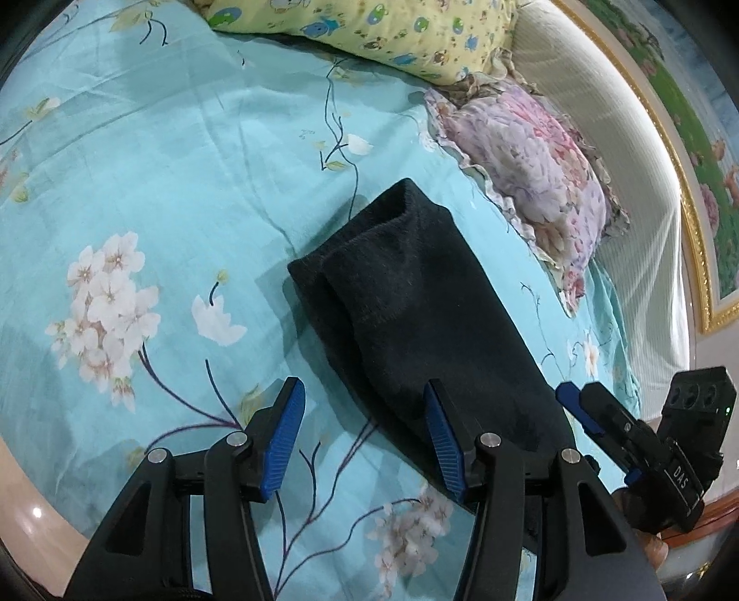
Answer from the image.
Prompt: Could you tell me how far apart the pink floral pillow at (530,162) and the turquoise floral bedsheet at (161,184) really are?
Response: 46.5 cm

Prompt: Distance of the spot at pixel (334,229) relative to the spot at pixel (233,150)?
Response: 8.2 cm

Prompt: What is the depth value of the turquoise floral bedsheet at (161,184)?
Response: 11.0 cm

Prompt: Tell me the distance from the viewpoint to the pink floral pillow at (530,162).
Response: 34.6 cm

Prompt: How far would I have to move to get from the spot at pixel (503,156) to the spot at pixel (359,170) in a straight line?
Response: 29.0 cm

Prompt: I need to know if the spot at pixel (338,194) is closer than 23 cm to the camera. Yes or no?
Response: yes

